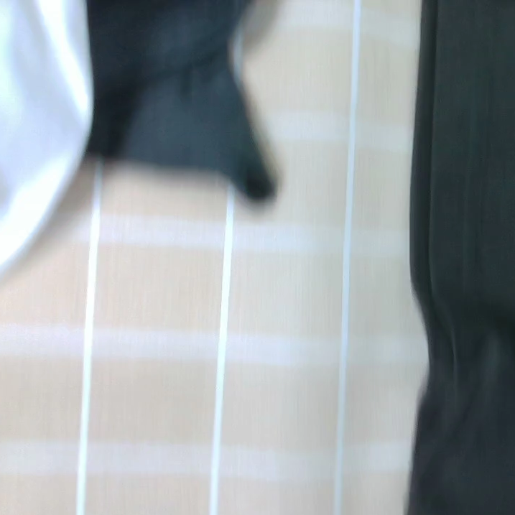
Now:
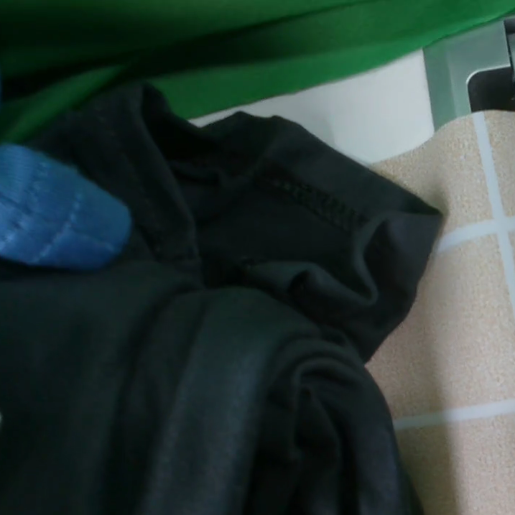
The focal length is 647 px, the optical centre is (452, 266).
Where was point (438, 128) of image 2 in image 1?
out of view
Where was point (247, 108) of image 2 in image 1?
out of view
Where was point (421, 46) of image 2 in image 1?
out of view
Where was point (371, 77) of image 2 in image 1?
out of view
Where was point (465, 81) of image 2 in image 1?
out of view
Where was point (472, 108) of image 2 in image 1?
out of view
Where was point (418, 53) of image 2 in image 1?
out of view
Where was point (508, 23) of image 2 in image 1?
out of view
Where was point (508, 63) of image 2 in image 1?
out of view
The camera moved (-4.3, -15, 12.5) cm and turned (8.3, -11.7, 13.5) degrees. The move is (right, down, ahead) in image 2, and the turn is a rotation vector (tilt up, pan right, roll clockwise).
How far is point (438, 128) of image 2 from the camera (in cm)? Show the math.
In image 1: out of view, so can't triangulate
Estimated depth ≈ 16.7 cm
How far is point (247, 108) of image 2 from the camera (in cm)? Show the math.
In image 1: out of view, so can't triangulate
Estimated depth ≈ 17.3 cm
